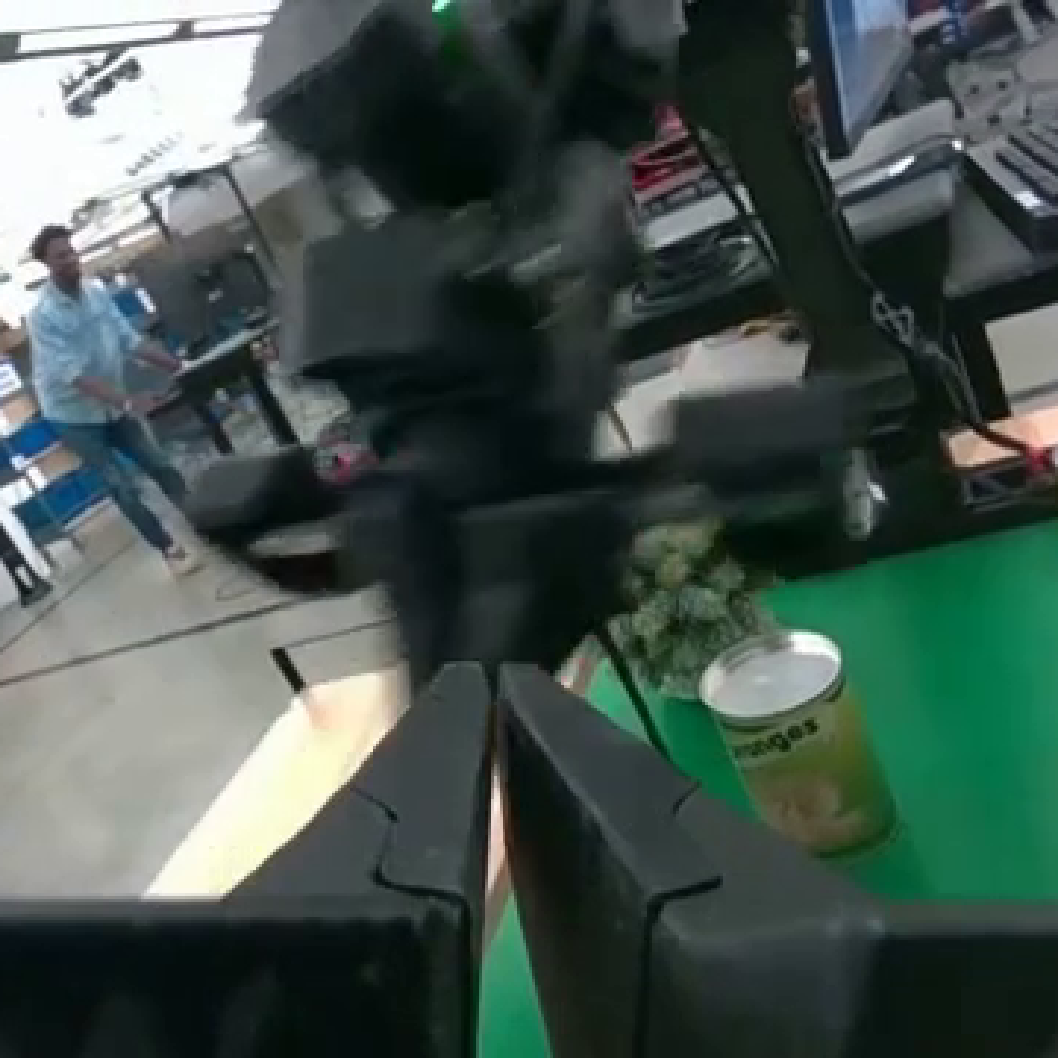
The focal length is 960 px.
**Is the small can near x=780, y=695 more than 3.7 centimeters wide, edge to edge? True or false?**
True

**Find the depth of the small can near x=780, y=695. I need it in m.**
0.446 meters

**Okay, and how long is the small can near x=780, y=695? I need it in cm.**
11.1 centimeters

